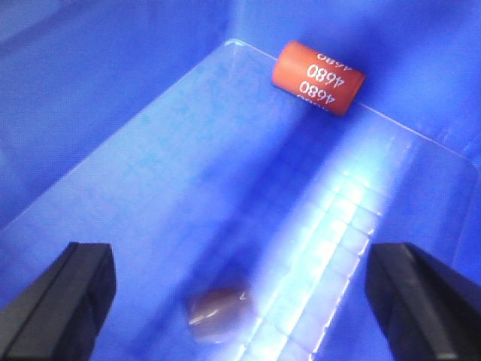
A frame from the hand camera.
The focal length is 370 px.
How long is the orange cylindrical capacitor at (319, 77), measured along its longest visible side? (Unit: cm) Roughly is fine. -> 8 cm.
